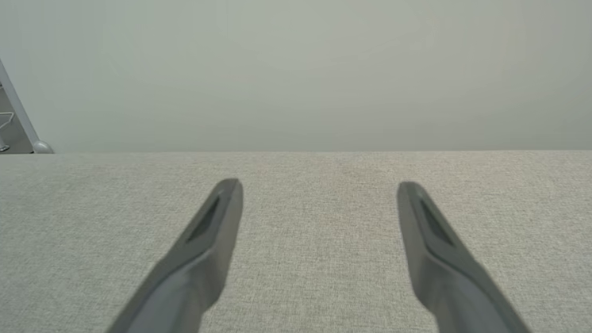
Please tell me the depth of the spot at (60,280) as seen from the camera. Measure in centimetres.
Looks like 28.0 cm.

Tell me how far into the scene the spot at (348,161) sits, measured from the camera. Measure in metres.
Approximately 0.388 m.

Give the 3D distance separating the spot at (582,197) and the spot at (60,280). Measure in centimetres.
About 41.2 cm apart.

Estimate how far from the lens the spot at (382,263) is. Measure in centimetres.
26.9 cm from the camera.

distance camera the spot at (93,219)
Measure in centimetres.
That's 34.0 cm.

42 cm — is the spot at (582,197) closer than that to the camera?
Yes.

